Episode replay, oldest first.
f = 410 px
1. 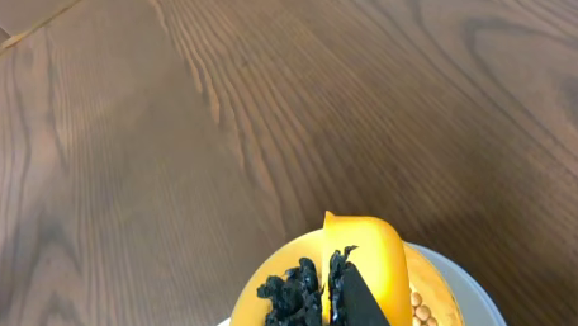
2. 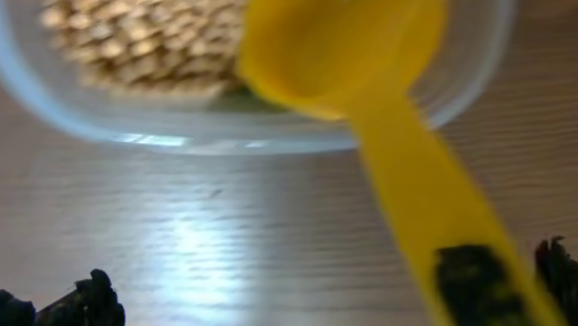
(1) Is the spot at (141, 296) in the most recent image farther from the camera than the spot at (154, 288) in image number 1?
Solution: no
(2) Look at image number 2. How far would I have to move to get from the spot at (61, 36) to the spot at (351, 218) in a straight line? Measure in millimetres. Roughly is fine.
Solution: 158
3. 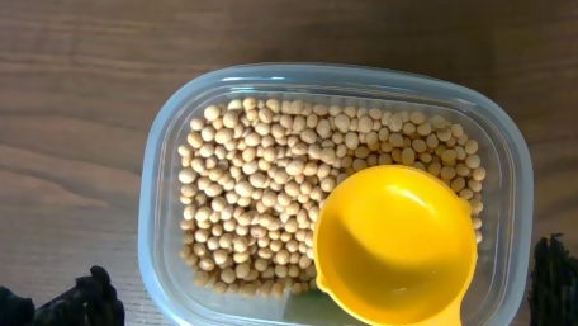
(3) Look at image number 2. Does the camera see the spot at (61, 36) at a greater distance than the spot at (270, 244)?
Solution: no
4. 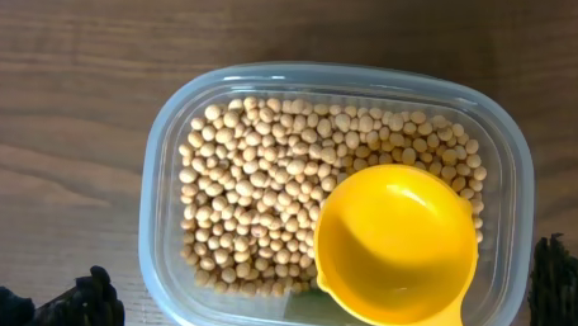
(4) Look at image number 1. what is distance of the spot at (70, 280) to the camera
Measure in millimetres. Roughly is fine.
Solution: 400
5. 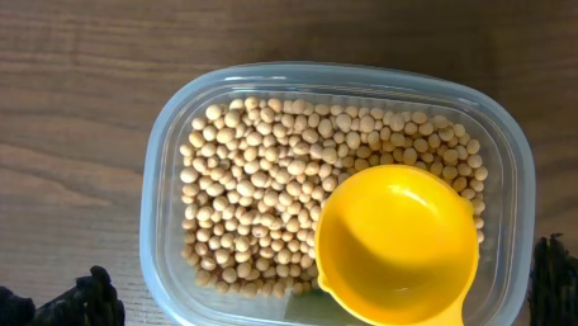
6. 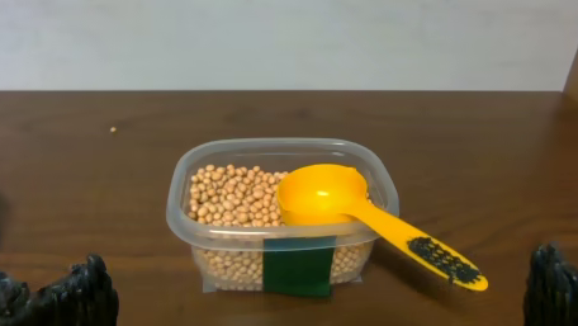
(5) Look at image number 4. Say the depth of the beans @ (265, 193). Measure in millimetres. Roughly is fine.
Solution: 195
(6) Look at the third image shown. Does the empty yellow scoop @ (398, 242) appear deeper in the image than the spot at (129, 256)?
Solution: no
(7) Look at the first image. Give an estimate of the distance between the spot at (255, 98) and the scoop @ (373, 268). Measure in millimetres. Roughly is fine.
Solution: 316
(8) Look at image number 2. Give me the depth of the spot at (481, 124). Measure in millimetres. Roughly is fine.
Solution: 208
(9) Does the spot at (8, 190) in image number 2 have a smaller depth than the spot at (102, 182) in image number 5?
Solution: yes
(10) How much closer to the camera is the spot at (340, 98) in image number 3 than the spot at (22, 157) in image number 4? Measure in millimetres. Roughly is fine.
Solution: 78
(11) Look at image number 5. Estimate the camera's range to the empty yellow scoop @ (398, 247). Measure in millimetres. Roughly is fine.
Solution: 174
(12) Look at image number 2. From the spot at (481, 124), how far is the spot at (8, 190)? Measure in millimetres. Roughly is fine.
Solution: 248
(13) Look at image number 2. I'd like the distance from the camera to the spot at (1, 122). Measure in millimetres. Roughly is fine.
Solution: 208
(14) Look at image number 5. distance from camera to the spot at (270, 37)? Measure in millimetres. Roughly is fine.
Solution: 243
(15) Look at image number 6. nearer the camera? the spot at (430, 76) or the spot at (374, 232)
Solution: spot at (374, 232)
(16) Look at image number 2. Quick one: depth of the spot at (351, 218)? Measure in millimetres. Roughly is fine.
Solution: 226
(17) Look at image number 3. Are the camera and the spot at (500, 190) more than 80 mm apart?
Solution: yes
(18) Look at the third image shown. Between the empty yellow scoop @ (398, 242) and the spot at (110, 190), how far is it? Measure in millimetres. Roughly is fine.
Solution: 174
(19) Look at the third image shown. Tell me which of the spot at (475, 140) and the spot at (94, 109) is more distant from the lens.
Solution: spot at (94, 109)
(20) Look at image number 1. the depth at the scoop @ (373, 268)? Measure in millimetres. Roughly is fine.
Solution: 142
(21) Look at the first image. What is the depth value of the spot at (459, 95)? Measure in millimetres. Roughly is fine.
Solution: 336
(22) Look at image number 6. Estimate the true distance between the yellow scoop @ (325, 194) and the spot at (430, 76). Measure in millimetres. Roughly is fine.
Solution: 423
